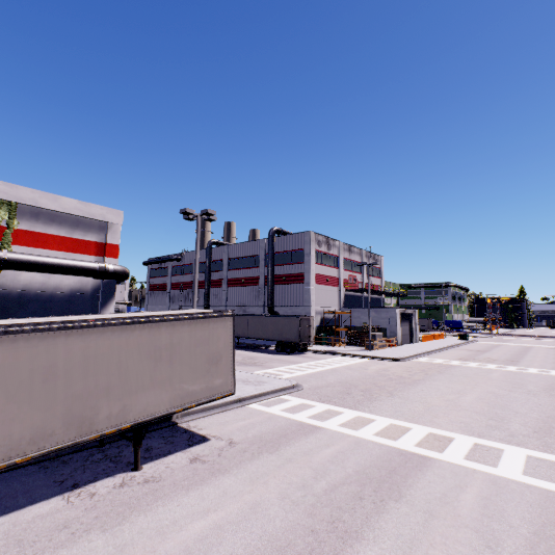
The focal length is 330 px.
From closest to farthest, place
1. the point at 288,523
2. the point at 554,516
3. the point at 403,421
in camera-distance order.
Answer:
the point at 288,523
the point at 554,516
the point at 403,421

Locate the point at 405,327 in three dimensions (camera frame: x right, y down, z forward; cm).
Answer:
(1808, 711, 4855)

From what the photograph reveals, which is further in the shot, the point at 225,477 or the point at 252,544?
the point at 225,477

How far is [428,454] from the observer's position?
10731 millimetres

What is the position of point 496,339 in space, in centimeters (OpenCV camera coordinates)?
(4292, 1211, 6849)

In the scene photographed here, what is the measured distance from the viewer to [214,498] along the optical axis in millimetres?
7754

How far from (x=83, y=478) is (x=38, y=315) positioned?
14.4 meters

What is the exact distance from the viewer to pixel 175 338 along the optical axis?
9733 mm

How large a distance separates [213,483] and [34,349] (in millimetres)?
5266

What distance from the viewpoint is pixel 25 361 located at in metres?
6.84

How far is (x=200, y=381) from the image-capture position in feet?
34.0

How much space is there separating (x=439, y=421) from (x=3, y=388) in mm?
14688

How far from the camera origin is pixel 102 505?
7255 millimetres

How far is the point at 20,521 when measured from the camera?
659cm

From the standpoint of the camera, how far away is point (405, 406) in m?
16.2

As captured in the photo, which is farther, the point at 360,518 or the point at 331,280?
the point at 331,280

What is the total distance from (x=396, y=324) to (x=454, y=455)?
35162mm

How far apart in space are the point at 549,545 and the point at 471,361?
30257mm

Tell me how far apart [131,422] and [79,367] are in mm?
2066

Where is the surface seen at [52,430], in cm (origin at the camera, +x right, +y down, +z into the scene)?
(-494, 336, 719)

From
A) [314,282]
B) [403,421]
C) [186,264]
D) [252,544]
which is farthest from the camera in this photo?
[186,264]

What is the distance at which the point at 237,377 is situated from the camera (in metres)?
20.4

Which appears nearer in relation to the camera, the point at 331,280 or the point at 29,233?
the point at 29,233
